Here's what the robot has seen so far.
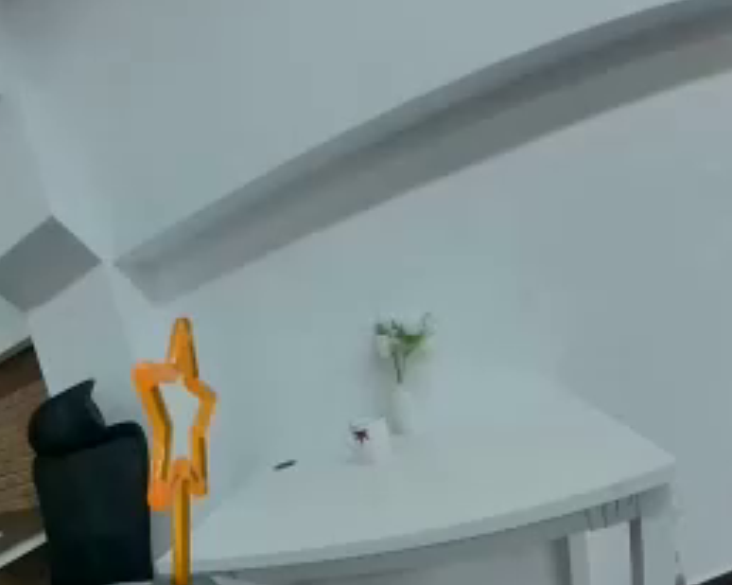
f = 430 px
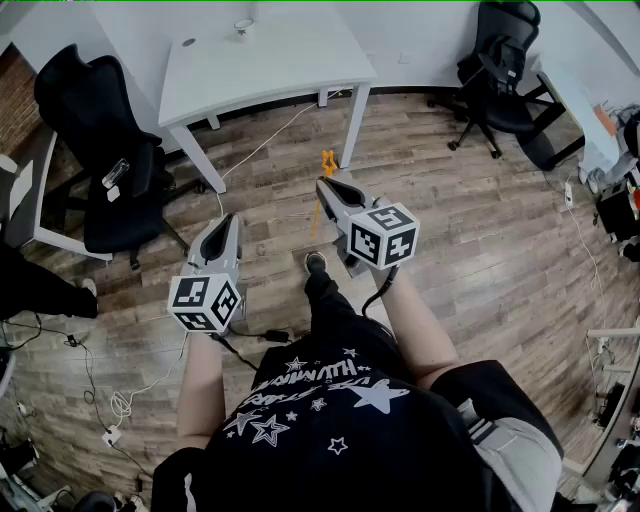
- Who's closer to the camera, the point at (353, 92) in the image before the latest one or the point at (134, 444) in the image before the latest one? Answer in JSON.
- {"estimate": "point at (134, 444) in the image before the latest one"}
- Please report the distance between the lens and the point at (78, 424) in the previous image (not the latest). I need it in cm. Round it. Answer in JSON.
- {"estimate_cm": 86}
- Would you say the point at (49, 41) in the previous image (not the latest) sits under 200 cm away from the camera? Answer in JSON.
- {"estimate": true}
